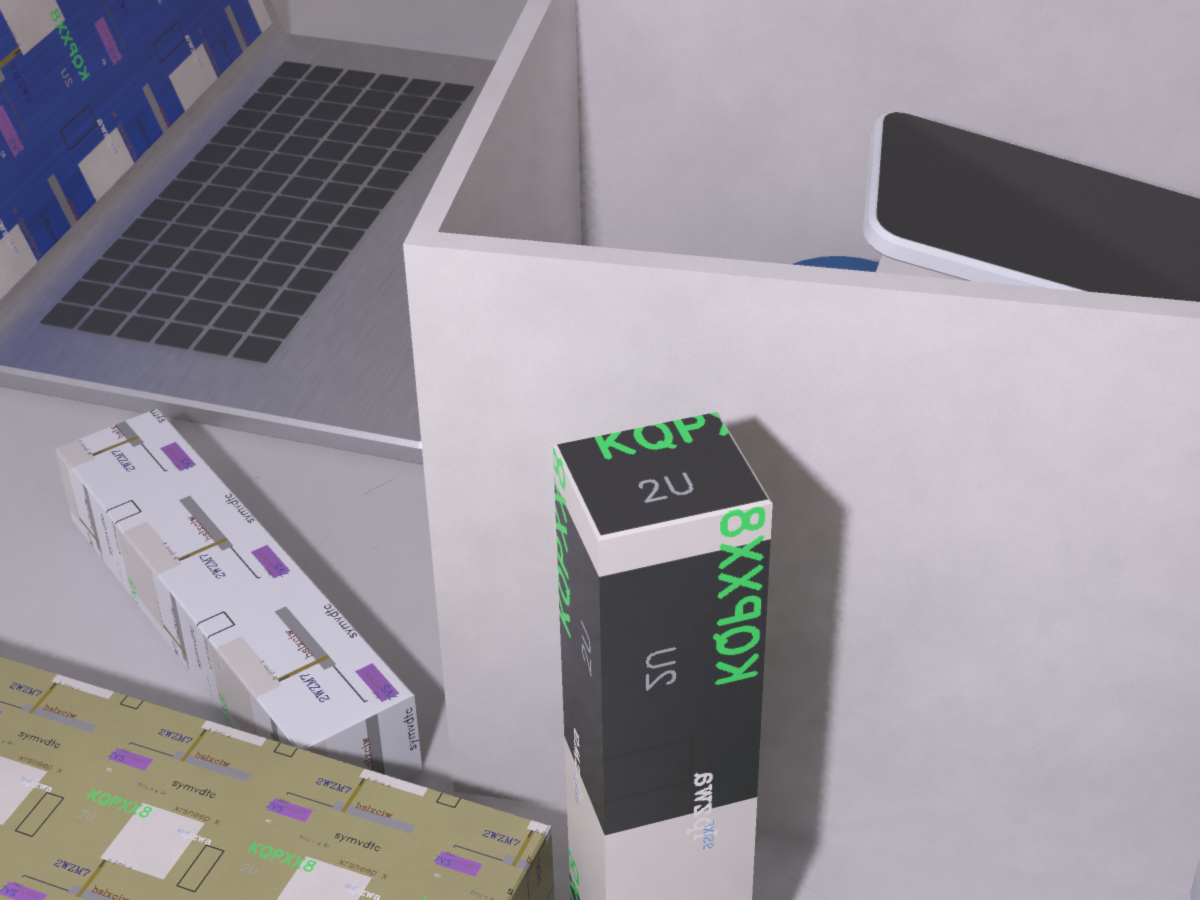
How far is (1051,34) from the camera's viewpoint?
2.145 ft

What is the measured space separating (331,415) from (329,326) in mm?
66

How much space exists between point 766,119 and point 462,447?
0.667ft

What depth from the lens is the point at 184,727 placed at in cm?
61.1

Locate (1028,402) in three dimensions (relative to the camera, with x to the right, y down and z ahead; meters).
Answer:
(0.115, -0.013, 0.515)

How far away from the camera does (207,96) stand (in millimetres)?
1020

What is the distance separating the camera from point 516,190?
24.39 inches

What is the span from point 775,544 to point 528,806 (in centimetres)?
15.0

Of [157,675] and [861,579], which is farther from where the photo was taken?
[157,675]

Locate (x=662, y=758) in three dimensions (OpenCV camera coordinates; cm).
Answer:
(1.7, 8.2, 51.0)

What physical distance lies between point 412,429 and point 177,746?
8.92 inches

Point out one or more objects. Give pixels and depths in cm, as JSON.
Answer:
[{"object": "box", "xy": [235, 600], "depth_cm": 68.0}]

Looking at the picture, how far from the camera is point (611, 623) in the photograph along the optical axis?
474 mm

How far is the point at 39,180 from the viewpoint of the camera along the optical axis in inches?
35.20

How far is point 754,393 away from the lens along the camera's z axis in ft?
1.742

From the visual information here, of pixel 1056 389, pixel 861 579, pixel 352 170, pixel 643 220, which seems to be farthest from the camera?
pixel 352 170

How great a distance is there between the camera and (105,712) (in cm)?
61.6

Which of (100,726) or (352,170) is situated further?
(352,170)
